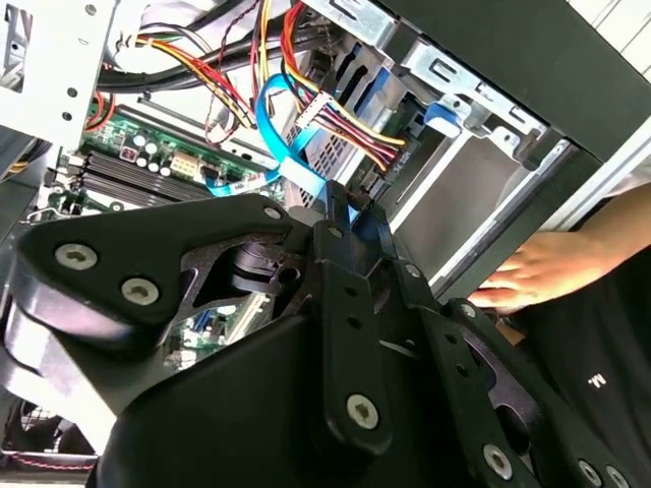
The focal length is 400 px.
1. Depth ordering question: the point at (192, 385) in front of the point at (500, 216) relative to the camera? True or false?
true
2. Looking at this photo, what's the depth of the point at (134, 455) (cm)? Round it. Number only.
5
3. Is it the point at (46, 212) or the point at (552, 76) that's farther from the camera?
point at (46, 212)
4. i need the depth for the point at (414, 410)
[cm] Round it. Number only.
8
